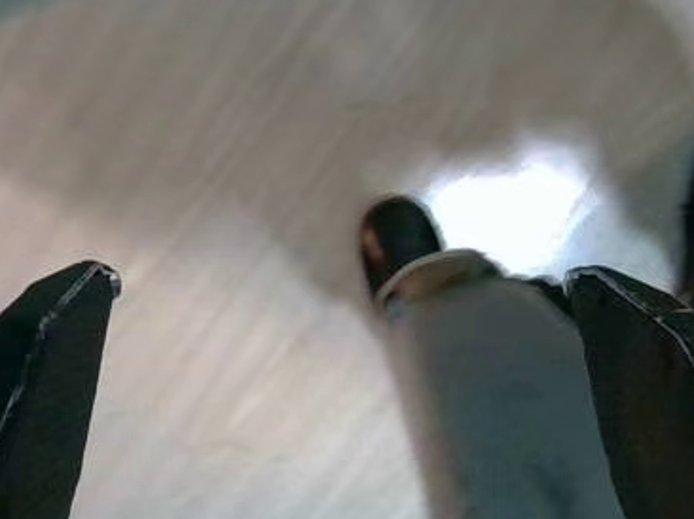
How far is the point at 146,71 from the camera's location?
0.598 m

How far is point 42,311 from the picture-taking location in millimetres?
87

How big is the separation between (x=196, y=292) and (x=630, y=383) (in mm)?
559

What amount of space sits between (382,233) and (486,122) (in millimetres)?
123

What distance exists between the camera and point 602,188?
63.0 cm

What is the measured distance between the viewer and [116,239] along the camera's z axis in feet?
2.041

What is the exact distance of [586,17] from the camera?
0.599 meters

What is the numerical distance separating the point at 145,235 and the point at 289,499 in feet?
0.828

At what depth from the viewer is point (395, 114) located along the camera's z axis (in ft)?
2.009

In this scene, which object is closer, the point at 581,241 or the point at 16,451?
the point at 16,451

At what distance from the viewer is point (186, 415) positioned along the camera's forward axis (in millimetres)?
652

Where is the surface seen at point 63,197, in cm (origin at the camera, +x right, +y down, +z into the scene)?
(-22.8, -4.9, 60.6)

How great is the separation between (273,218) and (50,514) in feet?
1.792

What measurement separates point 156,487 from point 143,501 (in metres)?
0.017

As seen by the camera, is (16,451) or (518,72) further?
(518,72)

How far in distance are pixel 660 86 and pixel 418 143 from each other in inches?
7.73

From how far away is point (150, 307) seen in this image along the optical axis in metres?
0.635

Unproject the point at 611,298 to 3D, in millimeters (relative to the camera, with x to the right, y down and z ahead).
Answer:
(34, 5, 103)

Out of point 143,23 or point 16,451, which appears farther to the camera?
point 143,23

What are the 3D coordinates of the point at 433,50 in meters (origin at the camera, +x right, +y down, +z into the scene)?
(0.068, -0.166, 0.604)

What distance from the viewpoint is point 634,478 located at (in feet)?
0.310
